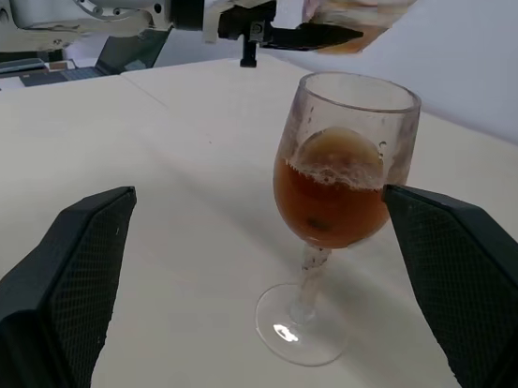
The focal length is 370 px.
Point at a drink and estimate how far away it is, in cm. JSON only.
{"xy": [328, 186], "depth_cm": 18.0}
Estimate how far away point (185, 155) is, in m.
0.485
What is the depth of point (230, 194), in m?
0.411
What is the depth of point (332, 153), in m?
0.177
